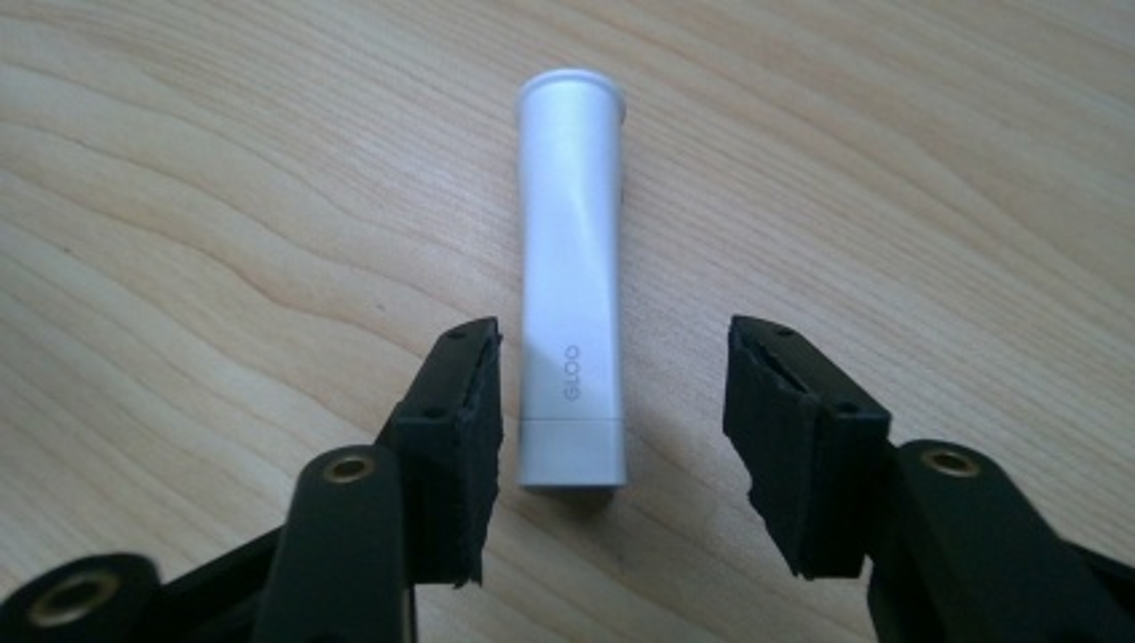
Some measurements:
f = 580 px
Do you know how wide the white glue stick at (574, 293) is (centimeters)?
1.9cm

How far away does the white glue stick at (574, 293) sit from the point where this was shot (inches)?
4.5in

